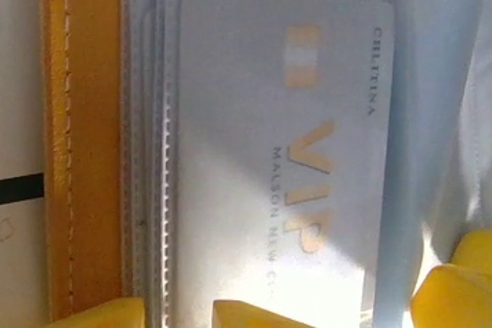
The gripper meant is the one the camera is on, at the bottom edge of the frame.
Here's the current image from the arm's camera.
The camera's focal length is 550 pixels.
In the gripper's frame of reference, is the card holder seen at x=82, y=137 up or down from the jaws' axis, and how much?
It's 33mm up in the gripper's frame.

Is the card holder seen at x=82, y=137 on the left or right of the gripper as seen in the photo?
Easy: left.

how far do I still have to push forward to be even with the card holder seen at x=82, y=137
Around 7mm to go.

